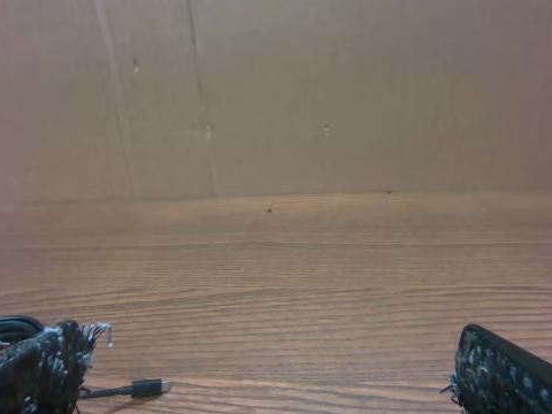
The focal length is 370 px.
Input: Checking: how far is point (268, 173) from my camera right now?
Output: 62 centimetres
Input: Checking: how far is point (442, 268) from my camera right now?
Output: 42 centimetres
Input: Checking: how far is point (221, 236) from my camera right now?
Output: 52 centimetres
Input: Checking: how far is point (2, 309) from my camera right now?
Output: 41 centimetres
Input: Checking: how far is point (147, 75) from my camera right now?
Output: 58 centimetres
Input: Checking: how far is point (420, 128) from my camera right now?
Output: 57 centimetres
